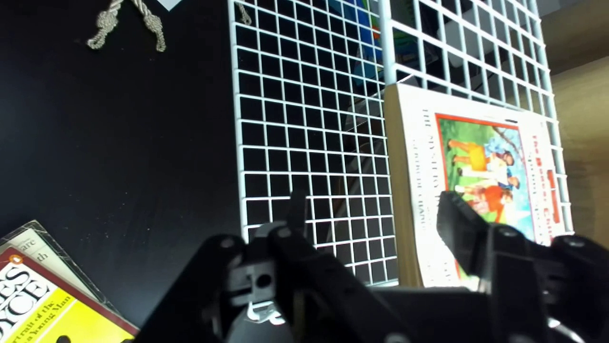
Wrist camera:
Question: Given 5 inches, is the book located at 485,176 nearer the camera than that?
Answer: nope

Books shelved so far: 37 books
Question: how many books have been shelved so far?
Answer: 37 books have been shelved so far.

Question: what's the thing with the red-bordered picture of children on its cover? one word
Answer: Book

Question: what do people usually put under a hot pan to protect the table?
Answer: A trivet

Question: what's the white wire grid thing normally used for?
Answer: It's normally used to hold or organize items.

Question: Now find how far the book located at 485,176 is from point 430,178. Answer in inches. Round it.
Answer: Best guess: 2 inches.

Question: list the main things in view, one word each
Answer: Books, rack, rope, table, gripper

